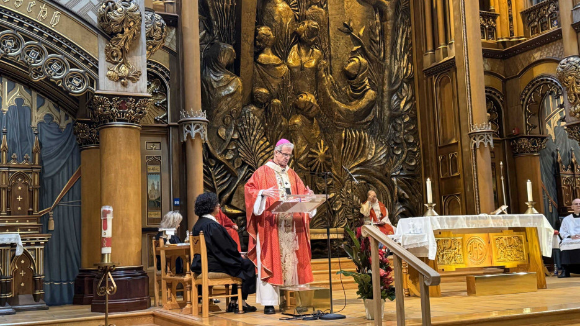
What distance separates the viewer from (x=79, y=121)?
9.48 metres

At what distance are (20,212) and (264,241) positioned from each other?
15.1 feet

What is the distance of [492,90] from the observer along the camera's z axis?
44.8 ft

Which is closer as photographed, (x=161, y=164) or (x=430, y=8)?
(x=161, y=164)

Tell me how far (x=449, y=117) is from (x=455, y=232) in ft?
15.9

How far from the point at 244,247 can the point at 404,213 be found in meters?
3.82

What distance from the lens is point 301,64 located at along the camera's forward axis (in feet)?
41.7

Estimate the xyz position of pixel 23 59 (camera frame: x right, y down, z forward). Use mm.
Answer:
(-3211, -1247, 7395)

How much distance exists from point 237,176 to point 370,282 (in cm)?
605

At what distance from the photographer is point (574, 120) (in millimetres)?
11367

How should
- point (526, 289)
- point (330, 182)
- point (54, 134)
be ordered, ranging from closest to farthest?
point (526, 289) < point (54, 134) < point (330, 182)

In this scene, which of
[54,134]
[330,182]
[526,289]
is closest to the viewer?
[526,289]

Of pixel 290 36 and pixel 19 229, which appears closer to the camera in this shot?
pixel 19 229

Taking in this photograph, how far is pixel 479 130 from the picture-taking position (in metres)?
12.0

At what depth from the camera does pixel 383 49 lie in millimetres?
13711

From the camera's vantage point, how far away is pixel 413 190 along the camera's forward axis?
13.5 meters

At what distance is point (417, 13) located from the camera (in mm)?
14016

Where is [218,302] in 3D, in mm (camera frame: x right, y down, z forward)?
(-943, 1828, 8047)

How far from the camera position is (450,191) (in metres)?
13.1

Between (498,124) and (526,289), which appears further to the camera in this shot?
(498,124)

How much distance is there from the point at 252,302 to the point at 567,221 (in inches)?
251

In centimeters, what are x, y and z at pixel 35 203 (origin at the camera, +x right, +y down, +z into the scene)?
(-388, 62, 936)

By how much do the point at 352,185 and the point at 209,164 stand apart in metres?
3.16
